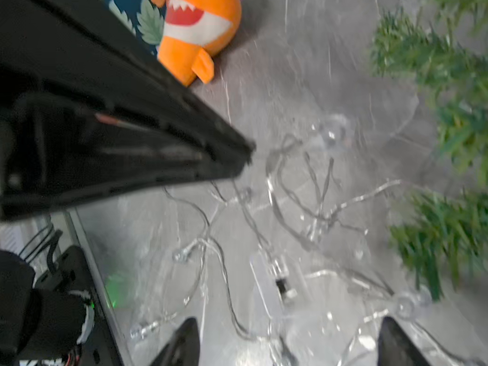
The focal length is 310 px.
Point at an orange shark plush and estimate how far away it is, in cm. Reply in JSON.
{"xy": [201, 26], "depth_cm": 44.2}
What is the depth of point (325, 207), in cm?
32.5
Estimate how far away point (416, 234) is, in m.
0.157
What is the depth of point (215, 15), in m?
0.440
